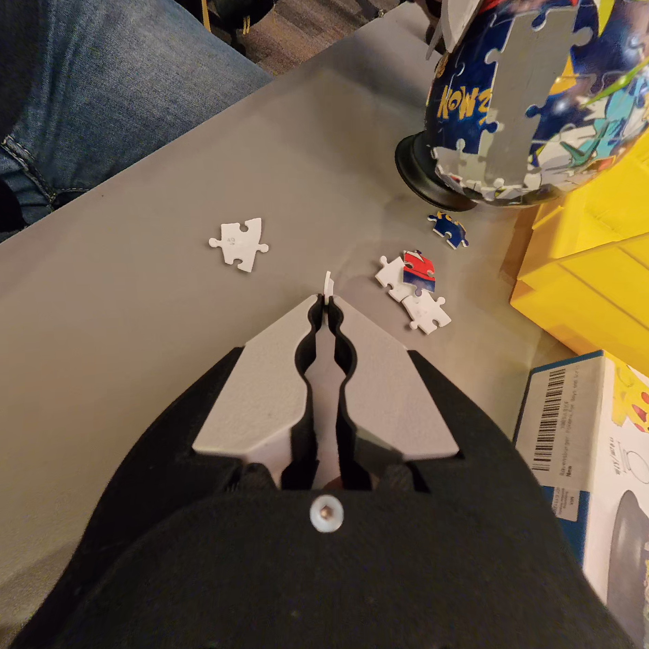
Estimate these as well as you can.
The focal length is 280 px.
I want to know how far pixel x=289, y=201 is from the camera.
roughly 19.7 centimeters

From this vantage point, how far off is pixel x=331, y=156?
roughly 22.5 centimeters

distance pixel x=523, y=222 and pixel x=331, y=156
roughly 19.2 centimeters

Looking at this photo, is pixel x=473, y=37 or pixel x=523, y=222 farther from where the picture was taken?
pixel x=523, y=222

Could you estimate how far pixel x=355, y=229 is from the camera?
roughly 20.4 centimeters

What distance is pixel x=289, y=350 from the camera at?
roughly 9.4 centimeters

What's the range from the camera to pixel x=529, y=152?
roughly 14.6 centimeters

